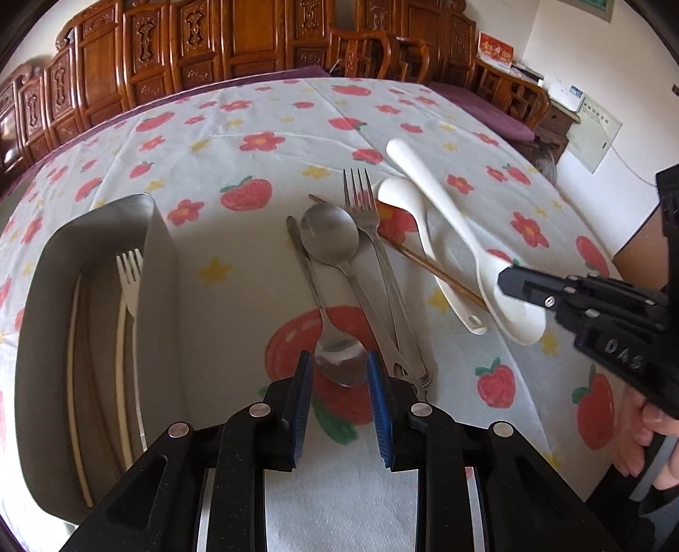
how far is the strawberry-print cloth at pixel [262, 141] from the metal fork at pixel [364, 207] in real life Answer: ~18 cm.
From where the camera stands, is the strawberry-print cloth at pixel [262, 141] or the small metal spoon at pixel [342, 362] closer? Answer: The small metal spoon.
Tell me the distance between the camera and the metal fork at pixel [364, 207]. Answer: ~22 cm.
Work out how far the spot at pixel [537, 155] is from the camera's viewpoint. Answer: ~118 cm.
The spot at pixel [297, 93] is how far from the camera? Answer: ~42 cm.
